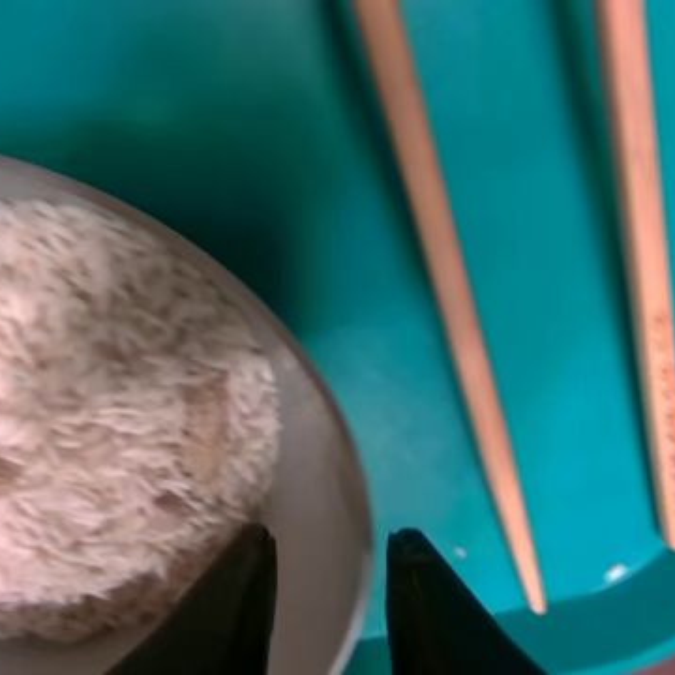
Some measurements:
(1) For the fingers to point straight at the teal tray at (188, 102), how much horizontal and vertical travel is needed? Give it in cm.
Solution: left: 2.6 centimeters, up: 6.2 centimeters
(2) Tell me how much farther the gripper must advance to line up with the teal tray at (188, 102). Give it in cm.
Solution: approximately 4.7 centimeters
